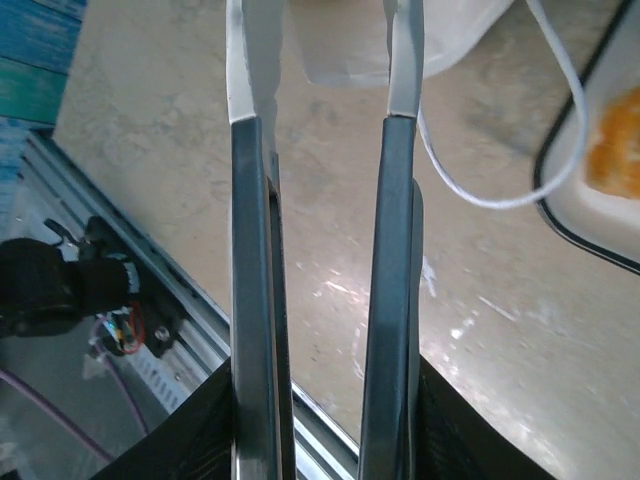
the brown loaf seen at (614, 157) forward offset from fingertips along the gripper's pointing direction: 13.4 centimeters.
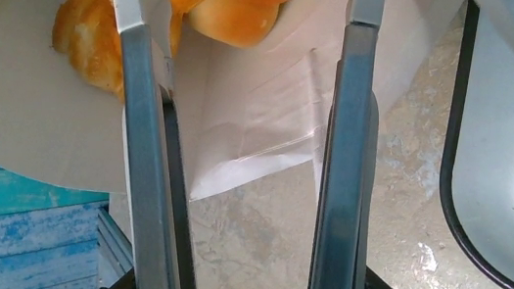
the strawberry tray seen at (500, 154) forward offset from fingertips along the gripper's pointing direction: 7.2 centimeters.
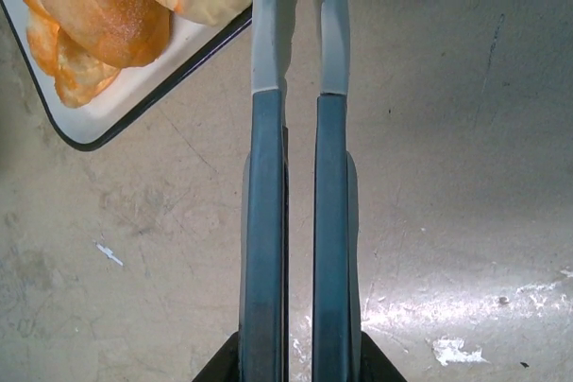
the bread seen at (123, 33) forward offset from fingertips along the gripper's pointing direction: 13.6 centimeters.
